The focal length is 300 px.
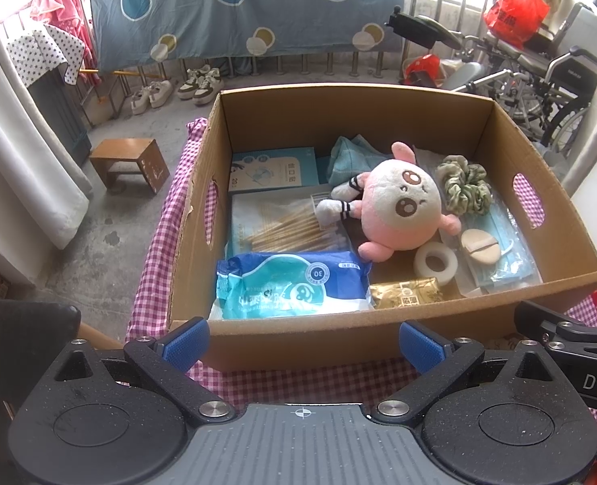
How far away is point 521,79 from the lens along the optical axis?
74.4 cm

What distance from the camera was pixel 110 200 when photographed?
1045mm

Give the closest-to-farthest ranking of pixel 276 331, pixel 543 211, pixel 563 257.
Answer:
pixel 276 331 < pixel 563 257 < pixel 543 211

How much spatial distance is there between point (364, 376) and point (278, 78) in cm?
165.5

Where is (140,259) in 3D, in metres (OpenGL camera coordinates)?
(-0.510, -0.051, -0.882)

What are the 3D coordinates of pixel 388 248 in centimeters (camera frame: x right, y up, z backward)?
(8.9, -0.5, -29.1)

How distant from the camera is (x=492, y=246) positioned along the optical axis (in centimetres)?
29.0

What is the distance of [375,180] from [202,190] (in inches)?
6.51

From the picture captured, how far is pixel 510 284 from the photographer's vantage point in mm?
270

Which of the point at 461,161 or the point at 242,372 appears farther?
the point at 461,161

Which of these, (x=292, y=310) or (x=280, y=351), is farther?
(x=292, y=310)

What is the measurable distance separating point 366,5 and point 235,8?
2.183ft

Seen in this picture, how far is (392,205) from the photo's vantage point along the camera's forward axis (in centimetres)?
27.3

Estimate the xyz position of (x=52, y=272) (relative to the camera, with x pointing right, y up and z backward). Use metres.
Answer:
(-0.933, -0.103, -0.861)

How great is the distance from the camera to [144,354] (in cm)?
7.9

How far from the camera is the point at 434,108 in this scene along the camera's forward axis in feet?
1.107

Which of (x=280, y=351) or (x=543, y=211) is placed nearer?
(x=280, y=351)

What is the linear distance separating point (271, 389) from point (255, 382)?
0.016m

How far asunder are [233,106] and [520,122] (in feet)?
4.134

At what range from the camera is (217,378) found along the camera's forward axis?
0.249 meters

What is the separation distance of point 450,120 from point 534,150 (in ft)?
0.409

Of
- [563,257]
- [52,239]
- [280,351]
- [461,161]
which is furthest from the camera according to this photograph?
[52,239]

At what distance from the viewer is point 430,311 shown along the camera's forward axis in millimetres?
164
